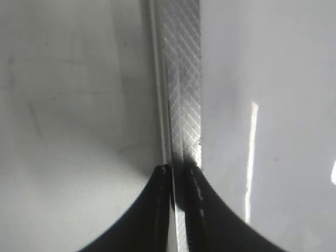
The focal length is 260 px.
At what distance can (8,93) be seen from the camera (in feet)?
0.292

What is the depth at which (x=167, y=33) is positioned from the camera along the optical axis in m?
0.092

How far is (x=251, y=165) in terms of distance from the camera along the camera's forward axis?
13.1cm

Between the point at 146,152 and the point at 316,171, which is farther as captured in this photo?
the point at 316,171

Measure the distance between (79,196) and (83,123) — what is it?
0.034 meters

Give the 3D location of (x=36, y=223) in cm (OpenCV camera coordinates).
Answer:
(-5.6, 4.5, 11.1)

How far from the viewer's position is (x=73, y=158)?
0.343ft

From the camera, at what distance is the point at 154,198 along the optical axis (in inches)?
3.55

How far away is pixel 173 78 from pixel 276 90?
0.169 feet

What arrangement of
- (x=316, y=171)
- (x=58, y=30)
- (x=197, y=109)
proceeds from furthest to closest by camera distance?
(x=316, y=171) → (x=197, y=109) → (x=58, y=30)

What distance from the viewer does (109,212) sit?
12.1 cm

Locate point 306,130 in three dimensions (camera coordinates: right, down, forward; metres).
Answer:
(0.071, 0.006, 0.133)

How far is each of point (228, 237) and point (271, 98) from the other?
0.073 meters

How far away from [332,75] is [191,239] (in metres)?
0.101

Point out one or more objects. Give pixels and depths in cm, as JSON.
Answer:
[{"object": "metal frame strip", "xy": [183, 79], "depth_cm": 10.0}]

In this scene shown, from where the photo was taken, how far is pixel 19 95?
0.295ft

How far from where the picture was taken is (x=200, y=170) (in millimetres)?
118

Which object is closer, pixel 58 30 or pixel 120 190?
pixel 58 30
